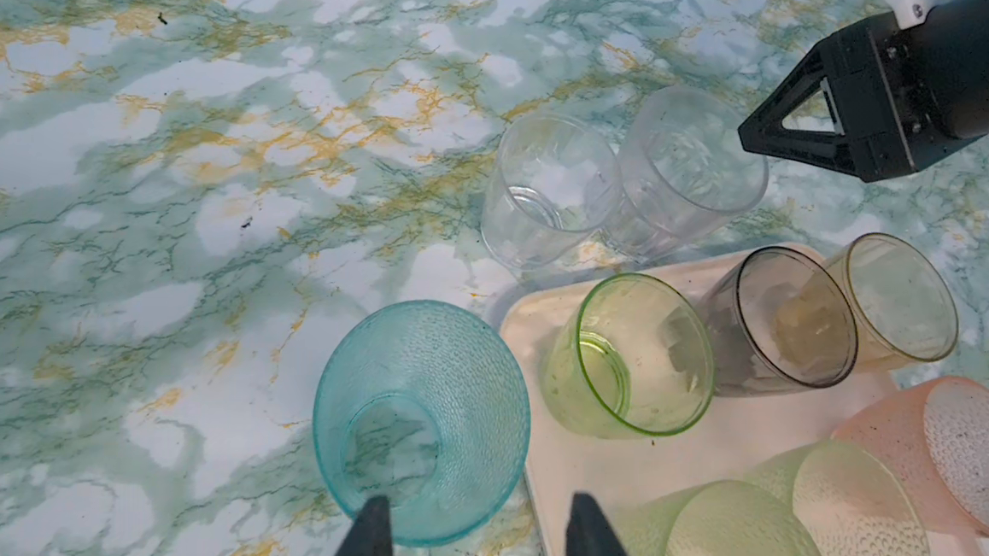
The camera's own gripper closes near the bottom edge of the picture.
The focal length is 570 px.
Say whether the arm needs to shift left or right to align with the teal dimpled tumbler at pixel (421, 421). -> Left.
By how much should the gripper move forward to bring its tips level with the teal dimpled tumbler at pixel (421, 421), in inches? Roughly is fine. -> 7 inches.
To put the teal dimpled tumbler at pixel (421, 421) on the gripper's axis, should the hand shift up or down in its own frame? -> Down.
